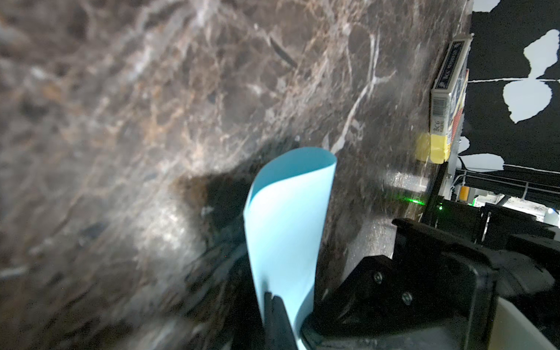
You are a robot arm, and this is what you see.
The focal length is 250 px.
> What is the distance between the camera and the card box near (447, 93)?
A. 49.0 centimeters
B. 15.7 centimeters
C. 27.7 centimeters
C
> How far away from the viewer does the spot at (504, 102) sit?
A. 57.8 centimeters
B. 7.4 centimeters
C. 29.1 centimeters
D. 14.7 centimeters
A
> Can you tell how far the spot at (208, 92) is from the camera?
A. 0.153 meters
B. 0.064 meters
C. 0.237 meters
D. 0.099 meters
B
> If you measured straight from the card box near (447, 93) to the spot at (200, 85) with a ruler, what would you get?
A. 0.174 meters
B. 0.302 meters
B
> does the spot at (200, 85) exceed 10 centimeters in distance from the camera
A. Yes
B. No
B
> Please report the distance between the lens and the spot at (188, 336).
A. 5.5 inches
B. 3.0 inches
B
